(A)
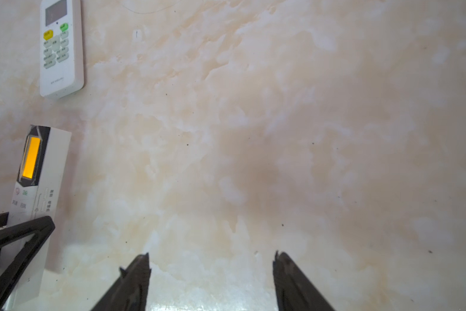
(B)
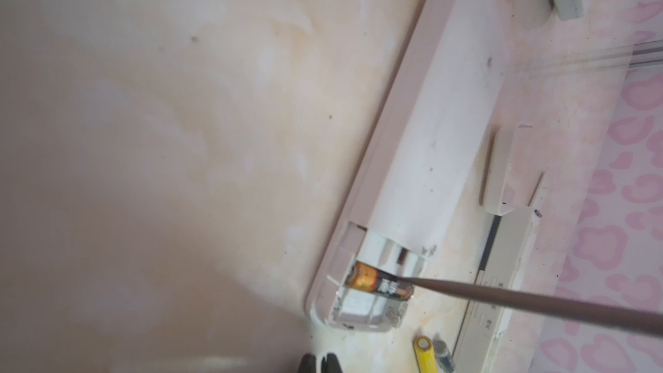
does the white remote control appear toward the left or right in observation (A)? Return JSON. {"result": "left"}
